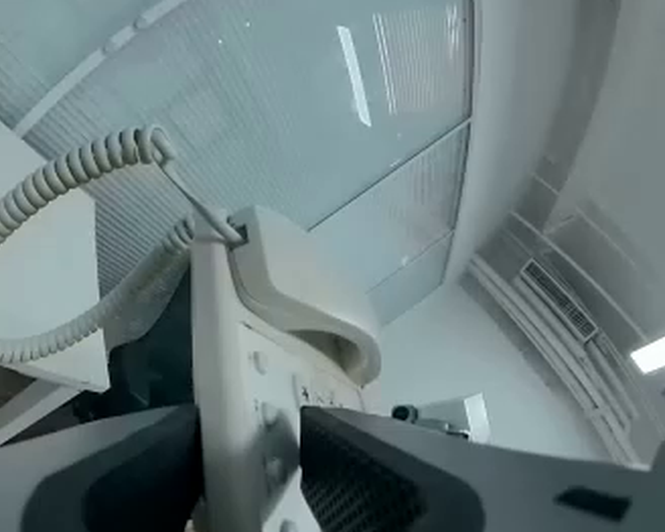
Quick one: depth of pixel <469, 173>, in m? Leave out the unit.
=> 1.787
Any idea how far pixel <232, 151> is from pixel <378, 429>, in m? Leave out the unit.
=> 0.961
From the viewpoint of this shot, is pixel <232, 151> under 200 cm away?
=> yes
